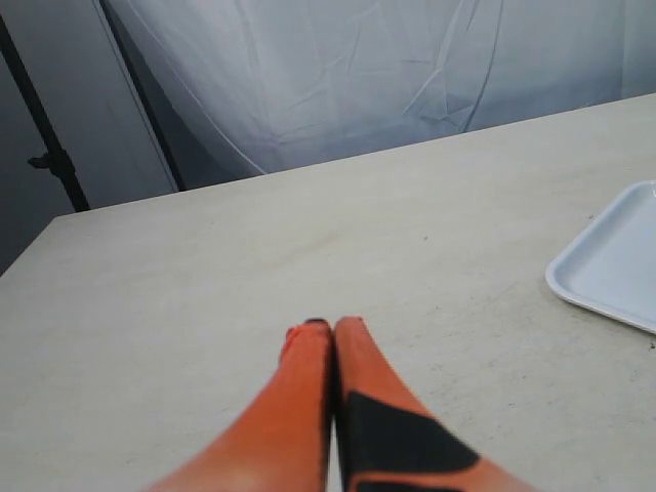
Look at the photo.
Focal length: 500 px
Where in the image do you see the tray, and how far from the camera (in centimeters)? (615, 269), 41 centimetres
